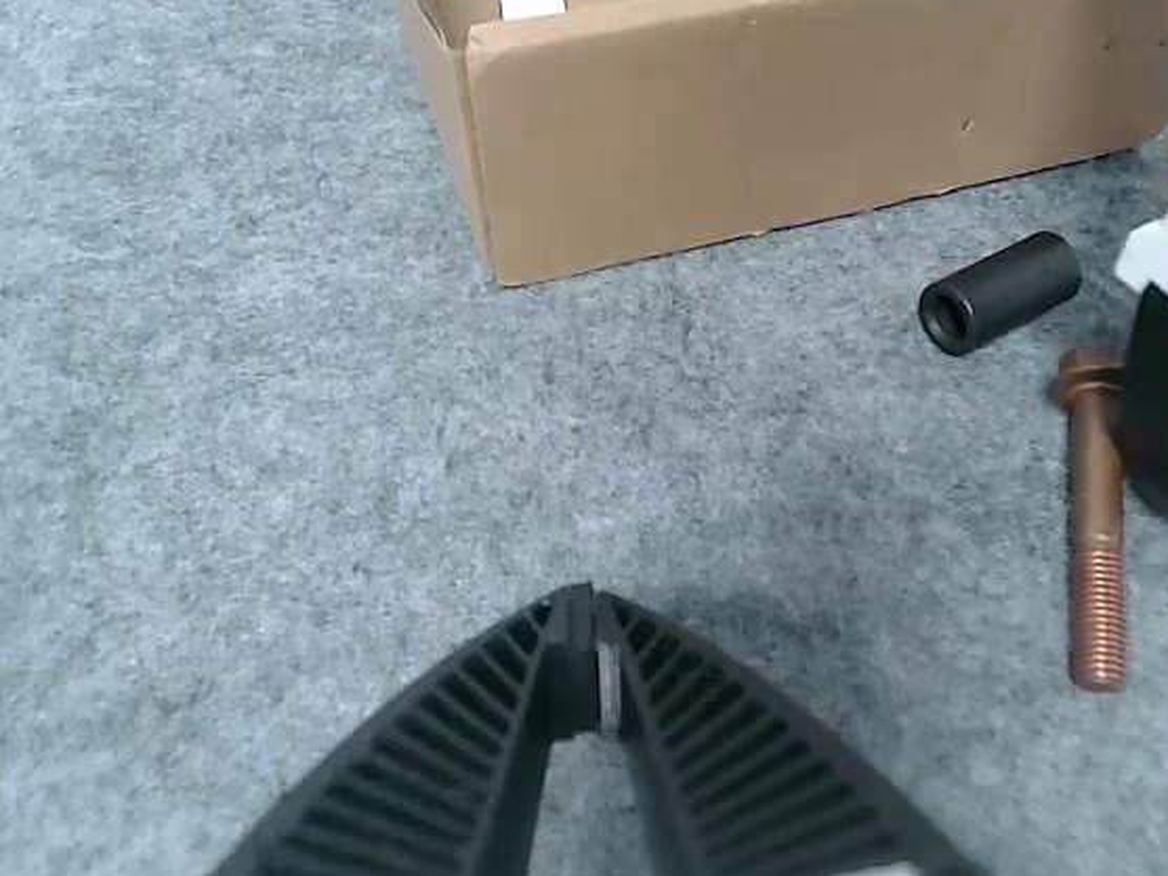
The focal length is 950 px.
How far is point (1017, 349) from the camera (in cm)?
22.0
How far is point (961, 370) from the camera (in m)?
0.216
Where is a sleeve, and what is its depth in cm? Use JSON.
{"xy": [998, 295], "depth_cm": 21.0}
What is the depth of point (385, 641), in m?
0.181
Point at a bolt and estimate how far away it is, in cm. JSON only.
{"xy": [1093, 522], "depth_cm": 19.0}
